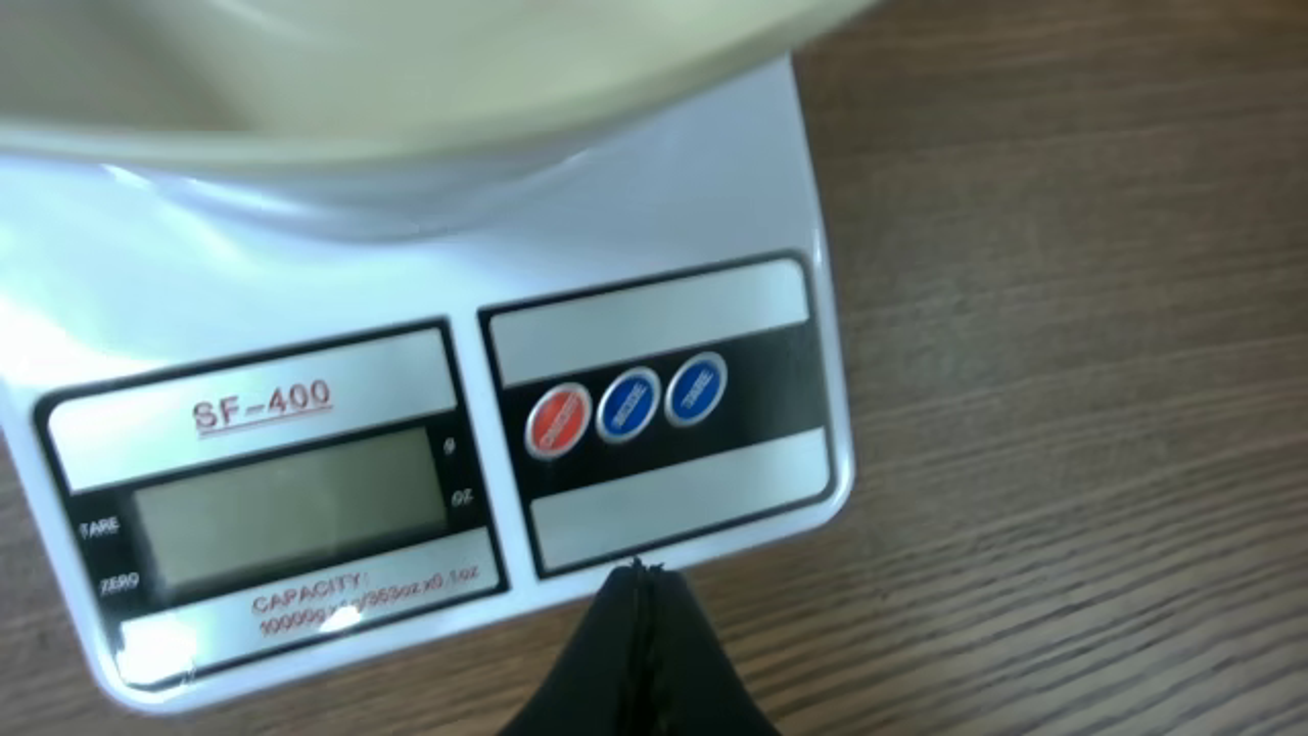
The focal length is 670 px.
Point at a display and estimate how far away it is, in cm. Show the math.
Location: (266, 514)
Edges: (279, 459), (302, 559)
Size in pixels = √((302 − 279)² + (559 − 459)²) = 103 px
Actual size ≈ 1.9 cm
Distance = focal length × actual size / size in pixels = 670 × 1.9 / 103 = 12.4 cm
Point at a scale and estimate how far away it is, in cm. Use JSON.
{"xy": [356, 440], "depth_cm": 12.0}
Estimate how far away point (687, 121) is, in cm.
13.0
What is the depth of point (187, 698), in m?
0.12
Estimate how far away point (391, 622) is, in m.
0.13
